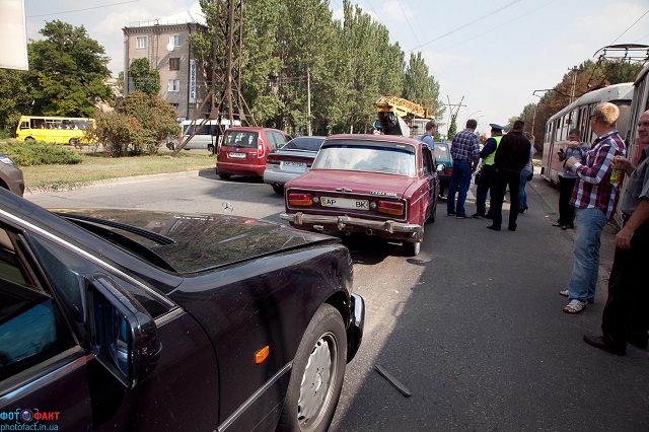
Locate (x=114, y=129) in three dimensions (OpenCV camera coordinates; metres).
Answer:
(-8.81, -3.63, 18.39)

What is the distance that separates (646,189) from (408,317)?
2.17 metres

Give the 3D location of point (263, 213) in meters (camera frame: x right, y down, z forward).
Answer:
(-1.23, -0.05, 8.83)

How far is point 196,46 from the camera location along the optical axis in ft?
134

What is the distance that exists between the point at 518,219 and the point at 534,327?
6.33 m

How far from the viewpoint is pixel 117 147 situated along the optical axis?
19.2m

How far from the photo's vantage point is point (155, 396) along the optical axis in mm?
1332

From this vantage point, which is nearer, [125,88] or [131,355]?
[131,355]

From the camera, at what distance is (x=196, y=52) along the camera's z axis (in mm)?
41688

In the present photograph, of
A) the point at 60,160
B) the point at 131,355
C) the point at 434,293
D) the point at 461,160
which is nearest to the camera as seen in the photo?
the point at 131,355

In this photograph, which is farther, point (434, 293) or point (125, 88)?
point (125, 88)

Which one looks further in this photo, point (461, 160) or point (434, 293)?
point (461, 160)

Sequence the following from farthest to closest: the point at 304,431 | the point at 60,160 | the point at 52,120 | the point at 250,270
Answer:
the point at 52,120 > the point at 60,160 > the point at 304,431 > the point at 250,270

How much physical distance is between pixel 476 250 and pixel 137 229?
18.7 ft

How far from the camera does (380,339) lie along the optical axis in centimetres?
373

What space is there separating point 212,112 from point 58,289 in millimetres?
21246

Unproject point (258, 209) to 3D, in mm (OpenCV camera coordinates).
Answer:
(-1404, -139, 9289)

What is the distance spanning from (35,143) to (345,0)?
4268 cm

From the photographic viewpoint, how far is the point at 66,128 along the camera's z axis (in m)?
33.0

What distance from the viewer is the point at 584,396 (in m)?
3.03

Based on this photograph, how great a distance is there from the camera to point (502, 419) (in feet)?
8.93

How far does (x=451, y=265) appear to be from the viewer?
5.98 meters

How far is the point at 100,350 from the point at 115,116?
1962 centimetres
